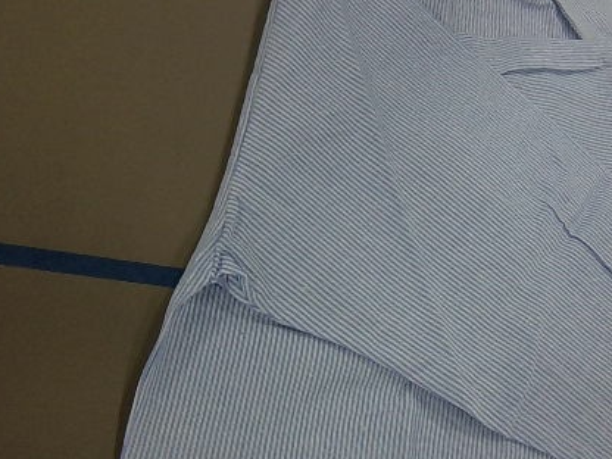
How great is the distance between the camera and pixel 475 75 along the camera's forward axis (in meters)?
0.410

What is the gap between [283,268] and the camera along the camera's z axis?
13.48 inches

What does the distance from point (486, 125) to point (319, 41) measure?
10.8cm

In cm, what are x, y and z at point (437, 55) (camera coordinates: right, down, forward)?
(7.9, -10.5, 41.0)

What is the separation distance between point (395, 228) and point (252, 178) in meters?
0.080

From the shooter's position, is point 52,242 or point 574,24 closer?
point 52,242

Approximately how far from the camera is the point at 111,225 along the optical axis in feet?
1.095

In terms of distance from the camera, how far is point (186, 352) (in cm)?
32.0

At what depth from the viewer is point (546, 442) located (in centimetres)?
33.8

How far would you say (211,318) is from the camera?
0.328 m

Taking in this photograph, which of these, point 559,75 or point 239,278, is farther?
point 559,75

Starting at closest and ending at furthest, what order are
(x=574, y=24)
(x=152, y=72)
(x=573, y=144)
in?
(x=152, y=72) → (x=573, y=144) → (x=574, y=24)

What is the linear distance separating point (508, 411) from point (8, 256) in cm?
25.0

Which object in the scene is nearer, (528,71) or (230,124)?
(230,124)

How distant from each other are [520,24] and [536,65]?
0.118ft

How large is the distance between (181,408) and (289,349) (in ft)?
0.182

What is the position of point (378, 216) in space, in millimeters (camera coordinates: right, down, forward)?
(39, -7, 365)

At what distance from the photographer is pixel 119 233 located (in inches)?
13.12

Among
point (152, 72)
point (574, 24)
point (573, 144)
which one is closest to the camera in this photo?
point (152, 72)

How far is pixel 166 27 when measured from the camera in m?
0.378

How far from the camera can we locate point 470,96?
404mm

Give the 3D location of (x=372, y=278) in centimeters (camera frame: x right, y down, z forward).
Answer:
(3.4, 2.5, 35.0)

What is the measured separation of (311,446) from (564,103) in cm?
26.2
